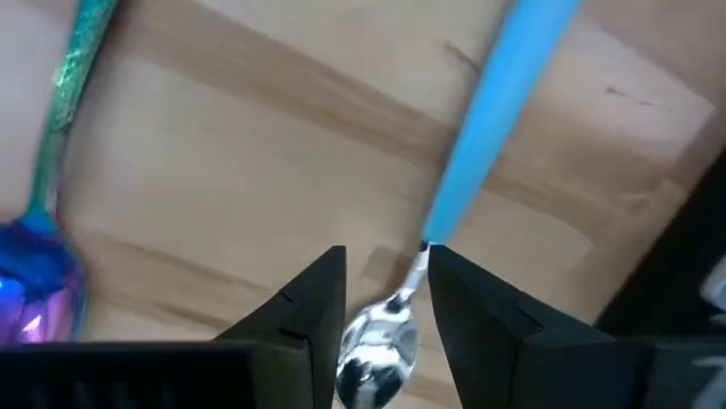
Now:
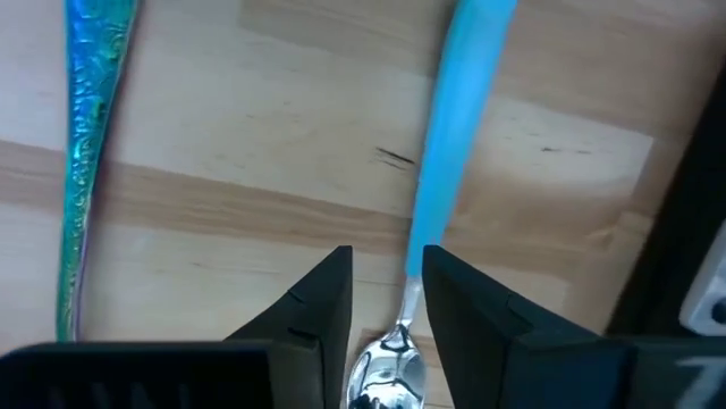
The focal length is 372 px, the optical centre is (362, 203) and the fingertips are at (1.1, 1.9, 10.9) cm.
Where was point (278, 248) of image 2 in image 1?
[305, 129]
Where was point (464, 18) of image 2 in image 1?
out of view
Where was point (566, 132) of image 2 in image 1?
[637, 77]
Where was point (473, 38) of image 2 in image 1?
out of view
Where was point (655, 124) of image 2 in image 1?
[719, 92]
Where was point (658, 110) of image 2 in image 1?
out of view
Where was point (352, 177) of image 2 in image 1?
[407, 67]
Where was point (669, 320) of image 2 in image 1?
[686, 297]
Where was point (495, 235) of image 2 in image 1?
[537, 173]
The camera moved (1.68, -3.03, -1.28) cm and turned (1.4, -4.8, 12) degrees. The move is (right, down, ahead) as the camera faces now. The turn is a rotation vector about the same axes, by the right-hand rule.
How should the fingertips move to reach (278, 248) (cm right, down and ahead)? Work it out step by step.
In image 1: (305, 129)
Lens distortion: small
With the camera's turn undone = (305, 129) rotated by (-1.4, 4.8, -12) degrees = (324, 149)
Parallax in y = 149 − 248 = -99 px
Pixels from centre = 149 − 203 = -54 px
Depth = (focal length × move down − pixels from centre × move ahead) / parallax = (372 × (-3.03) − (-54) × (-1.28)) / (-99) = (-1127.16 − 69.12) / (-99) = -1196.28 / (-99) = 12.1 cm
Right of the camera = (x − centre x) × depth / focal length = (278 − 362) × 12.1 / 372 = -2.7 cm
Down from the camera = (y − centre y) × depth / focal length = (248 − 203) × 12.1 / 372 = 1.5 cm
From the fingertips = (right, down, depth) − fingertips = (-2.7, 1.5, 12.1) − (1.1, 1.9, 10.9) = (-3.8, -0.4, 1.2) cm
Between the fingers? maybe
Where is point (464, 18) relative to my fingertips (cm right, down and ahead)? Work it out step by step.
In image 1: out of view, so can't triangulate
Depth ≈ 10.1 cm
Right of the camera = (x − centre x) × depth / focal length = (464 − 362) × 10.1 / 372 = 2.8 cm
Down from the camera = (y − centre y) × depth / focal length = (18 − 203) × 10.1 / 372 = -5.0 cm
From the fingertips = (right, down, depth) − fingertips = (2.8, -5.0, 10.1) − (1.1, 1.9, 10.9) = (1.7, -6.9, -0.8) cm
Between the fingers? no
